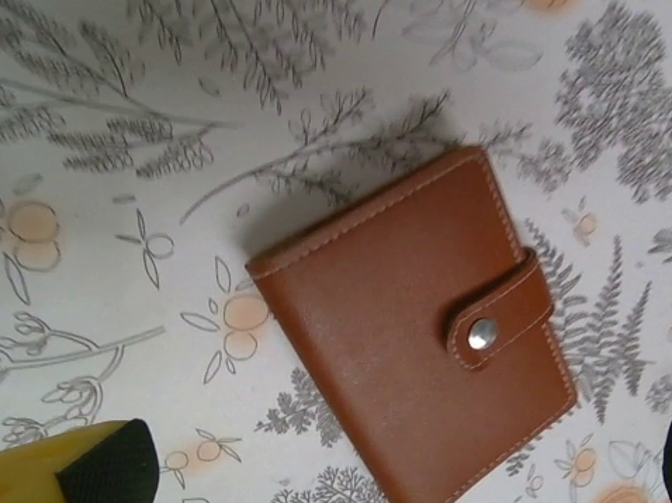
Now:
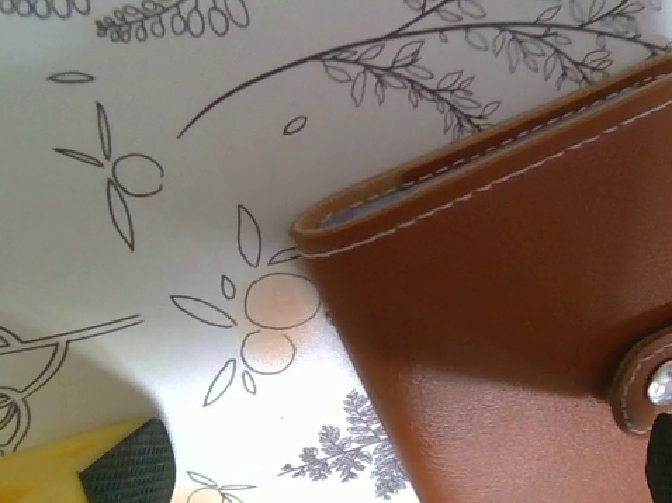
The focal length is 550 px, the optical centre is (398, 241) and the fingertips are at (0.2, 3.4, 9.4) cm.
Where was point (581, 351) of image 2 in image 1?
[422, 320]
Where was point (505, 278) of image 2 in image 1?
[367, 280]
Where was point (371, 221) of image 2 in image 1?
[286, 254]
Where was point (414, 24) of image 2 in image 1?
[301, 150]
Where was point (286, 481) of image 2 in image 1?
[260, 434]
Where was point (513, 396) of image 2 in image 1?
[387, 354]
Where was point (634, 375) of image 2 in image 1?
[456, 331]
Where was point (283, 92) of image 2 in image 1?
[234, 193]
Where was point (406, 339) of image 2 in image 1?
[316, 320]
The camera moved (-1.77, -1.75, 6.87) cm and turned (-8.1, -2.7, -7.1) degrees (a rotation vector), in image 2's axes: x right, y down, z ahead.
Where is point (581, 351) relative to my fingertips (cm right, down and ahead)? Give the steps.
Same point in image 1: (422, 320)
Lens distortion: small
Corrected for the turn = (422, 320) rotated by (8.1, 2.7, 7.1) degrees = (443, 246)
Shift in x = 443 − 581 = -138 px
Pixels from centre = 443 − 398 = 45 px
Depth = (focal length × move right − pixels from centre × move ahead) ÷ shift = (550 × (-1.77) − 45 × 6.87) ÷ (-138) = (-973.5 − 309.15) ÷ (-138) = -1282.65 ÷ (-138) = 9.3 cm
Right of the camera = (x − centre x) × depth ÷ focal length = (581 − 398) × 9.3 ÷ 550 = 3.1 cm
Down from the camera = (y − centre y) × depth ÷ focal length = (351 − 241) × 9.3 ÷ 550 = 1.9 cm
Offset = (right, down, depth) − fingertips = (3.1, 1.9, 9.3) − (0.2, 3.4, 9.4) = (2.9, -1.5, -0.1) cm
Is that point where the fingertips would close? maybe
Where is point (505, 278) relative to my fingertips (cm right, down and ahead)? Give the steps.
Same point in image 1: (367, 280)
Lens distortion: small
Corrected for the turn = (367, 280) rotated by (8.1, 2.7, 7.1) degrees = (393, 200)
Shift in x = 393 − 505 = -112 px
Pixels from centre = 393 − 398 = -5 px
Depth = (focal length × move right − pixels from centre × move ahead) ÷ shift = (550 × (-1.77) − (-5) × 6.87) ÷ (-112) = (-973.5 − (-34.35)) ÷ (-112) = -939.15 ÷ (-112) = 8.4 cm
Right of the camera = (x − centre x) × depth ÷ focal length = (505 − 398) × 8.4 ÷ 550 = 1.6 cm
Down from the camera = (y − centre y) × depth ÷ focal length = (278 − 241) × 8.4 ÷ 550 = 0.6 cm
Offset = (right, down, depth) − fingertips = (1.6, 0.6, 8.4) − (0.2, 3.4, 9.4) = (1.4, -2.8, -1.0) cm
Is that point where the fingertips would close? no
